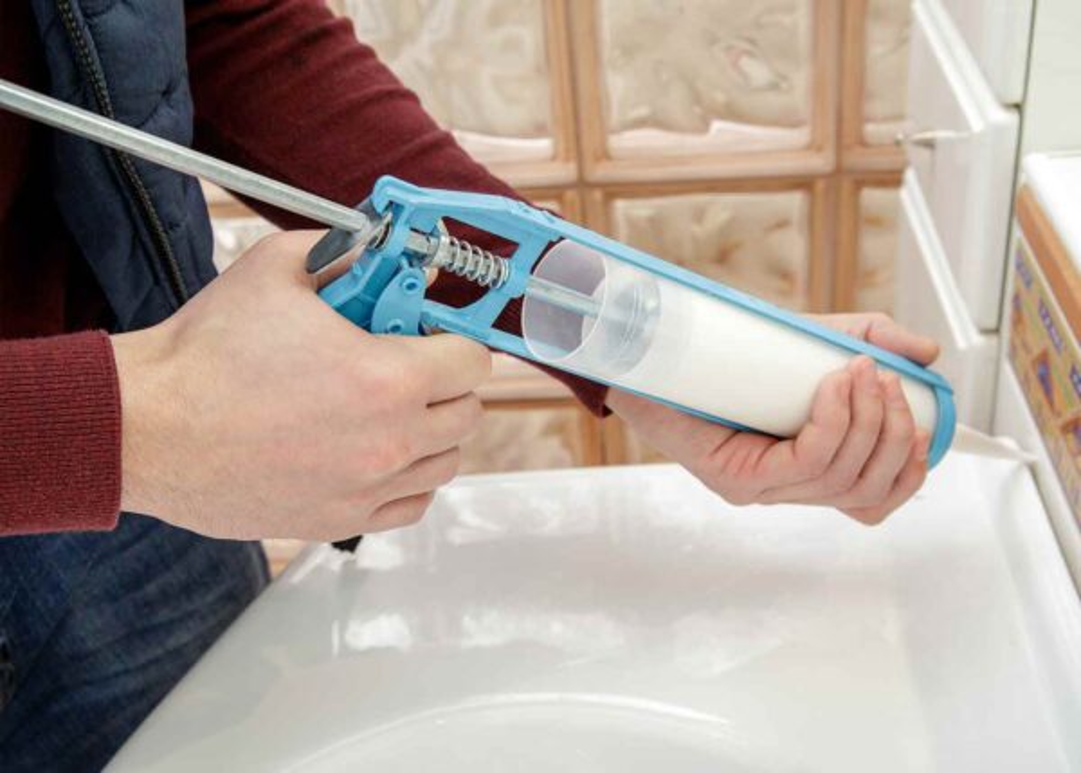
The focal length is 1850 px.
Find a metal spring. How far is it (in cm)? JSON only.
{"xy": [471, 262], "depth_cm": 82.9}
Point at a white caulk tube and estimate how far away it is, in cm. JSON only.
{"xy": [703, 346], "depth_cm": 89.7}
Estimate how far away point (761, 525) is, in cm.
104.0
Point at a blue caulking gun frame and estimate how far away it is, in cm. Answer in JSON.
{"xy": [507, 280], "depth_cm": 85.3}
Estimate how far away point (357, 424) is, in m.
0.82
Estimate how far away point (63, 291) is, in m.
1.05
